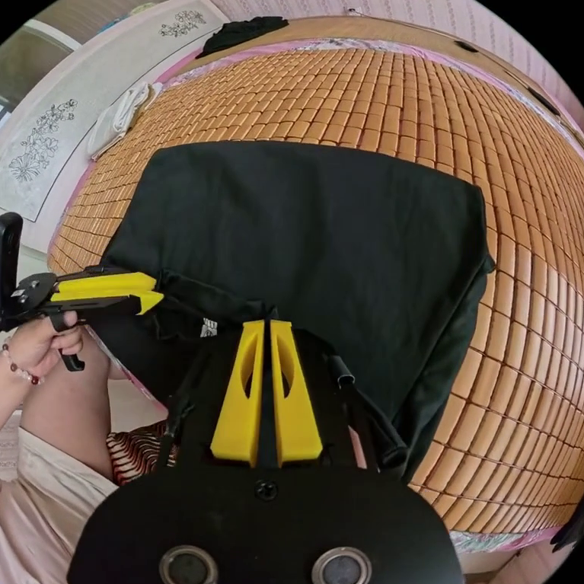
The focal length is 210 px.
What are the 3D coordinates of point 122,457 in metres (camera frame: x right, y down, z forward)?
(-0.283, 0.269, 0.211)

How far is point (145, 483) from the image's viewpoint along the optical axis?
1.25 inches

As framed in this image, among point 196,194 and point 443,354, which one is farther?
point 196,194

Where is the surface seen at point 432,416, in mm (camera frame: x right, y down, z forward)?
(110, 88, 124)

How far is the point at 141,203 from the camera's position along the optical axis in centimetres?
28.1

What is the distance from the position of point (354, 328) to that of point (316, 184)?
0.141 m

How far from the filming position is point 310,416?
0.064 meters

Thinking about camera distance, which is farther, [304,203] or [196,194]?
[196,194]

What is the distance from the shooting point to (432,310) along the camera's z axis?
145 mm

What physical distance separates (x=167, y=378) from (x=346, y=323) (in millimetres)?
193

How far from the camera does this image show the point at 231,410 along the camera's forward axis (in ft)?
0.206

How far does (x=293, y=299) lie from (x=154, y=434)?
0.393 m

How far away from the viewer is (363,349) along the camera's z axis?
0.154m

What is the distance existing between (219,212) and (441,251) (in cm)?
22.7

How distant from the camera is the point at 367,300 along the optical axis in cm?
16.3

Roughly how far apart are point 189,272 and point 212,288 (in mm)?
47

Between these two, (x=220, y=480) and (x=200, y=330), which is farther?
(x=200, y=330)

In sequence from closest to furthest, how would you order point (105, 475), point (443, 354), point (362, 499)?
point (362, 499) < point (443, 354) < point (105, 475)

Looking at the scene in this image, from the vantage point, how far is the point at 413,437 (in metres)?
0.120

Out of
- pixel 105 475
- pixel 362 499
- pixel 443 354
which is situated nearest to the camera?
pixel 362 499

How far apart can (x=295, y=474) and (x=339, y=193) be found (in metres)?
0.207

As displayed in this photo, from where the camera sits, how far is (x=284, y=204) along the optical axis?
0.683ft

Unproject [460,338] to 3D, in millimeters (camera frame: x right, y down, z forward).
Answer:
(128, 29, 131)
